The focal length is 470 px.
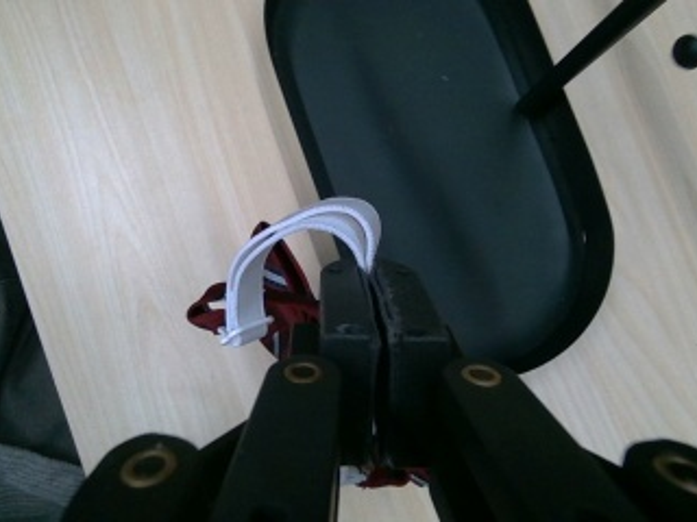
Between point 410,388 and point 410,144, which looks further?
point 410,144

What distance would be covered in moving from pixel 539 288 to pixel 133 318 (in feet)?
0.835

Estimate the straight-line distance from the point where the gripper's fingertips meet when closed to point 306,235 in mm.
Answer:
189

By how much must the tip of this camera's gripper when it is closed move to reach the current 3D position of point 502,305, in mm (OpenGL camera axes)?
(94, -19, -188)

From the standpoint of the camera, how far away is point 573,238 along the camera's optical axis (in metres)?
0.307

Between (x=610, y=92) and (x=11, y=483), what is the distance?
540mm

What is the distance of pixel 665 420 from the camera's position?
12.05 inches

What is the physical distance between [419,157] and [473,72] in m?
0.066

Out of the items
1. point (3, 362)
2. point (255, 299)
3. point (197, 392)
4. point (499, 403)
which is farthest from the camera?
point (3, 362)

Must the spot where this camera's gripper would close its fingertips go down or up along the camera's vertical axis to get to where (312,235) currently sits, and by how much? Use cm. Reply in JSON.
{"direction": "up", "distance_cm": 2.4}

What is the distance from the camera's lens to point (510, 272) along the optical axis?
30.2cm

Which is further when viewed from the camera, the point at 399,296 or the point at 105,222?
the point at 105,222

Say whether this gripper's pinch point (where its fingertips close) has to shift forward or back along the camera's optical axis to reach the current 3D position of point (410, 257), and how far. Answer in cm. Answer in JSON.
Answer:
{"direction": "forward", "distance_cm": 18.6}

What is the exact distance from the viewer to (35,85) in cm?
29.2

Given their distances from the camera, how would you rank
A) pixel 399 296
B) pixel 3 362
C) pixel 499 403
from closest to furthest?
pixel 499 403, pixel 399 296, pixel 3 362

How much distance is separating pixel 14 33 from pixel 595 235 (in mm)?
391

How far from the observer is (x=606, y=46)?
21.9cm

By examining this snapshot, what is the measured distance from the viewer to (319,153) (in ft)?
0.981

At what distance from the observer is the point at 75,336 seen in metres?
0.285

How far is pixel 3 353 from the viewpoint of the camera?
1.204ft

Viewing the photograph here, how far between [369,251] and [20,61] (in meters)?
0.308

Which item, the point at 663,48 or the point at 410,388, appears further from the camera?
the point at 663,48

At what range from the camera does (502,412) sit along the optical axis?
0.064 metres

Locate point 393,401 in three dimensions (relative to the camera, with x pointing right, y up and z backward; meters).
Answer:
(0.007, -0.023, -0.079)

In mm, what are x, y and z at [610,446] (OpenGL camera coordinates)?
(162, -116, -303)

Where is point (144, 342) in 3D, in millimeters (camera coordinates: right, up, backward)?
(-128, -51, -288)

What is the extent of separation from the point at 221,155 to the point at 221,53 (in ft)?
0.222
